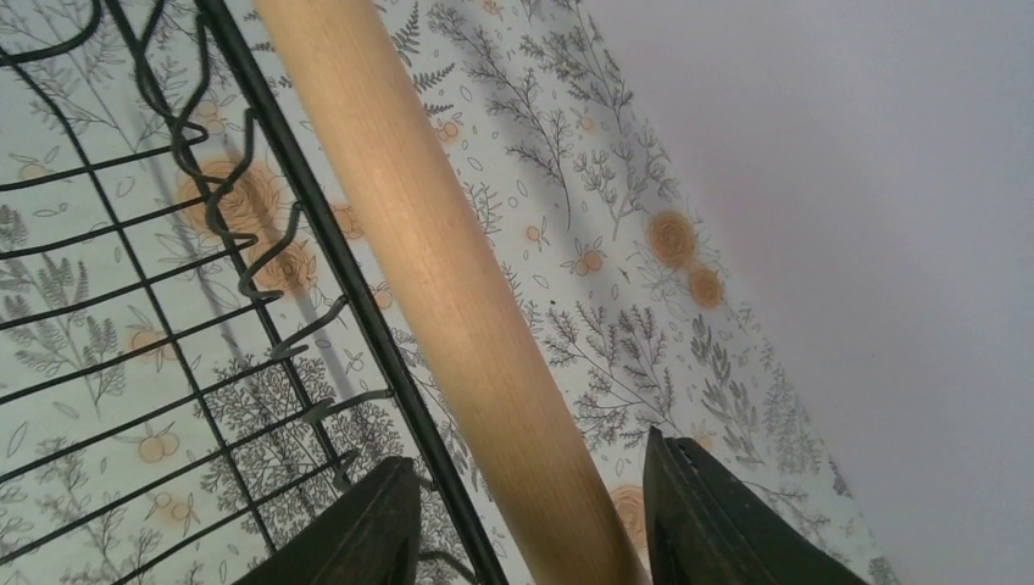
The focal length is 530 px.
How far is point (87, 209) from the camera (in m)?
0.23
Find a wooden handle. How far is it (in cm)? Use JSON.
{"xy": [446, 280], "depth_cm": 8.2}
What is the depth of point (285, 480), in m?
0.25
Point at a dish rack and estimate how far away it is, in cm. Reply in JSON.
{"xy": [321, 407], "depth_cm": 25.7}
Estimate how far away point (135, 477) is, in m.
0.23
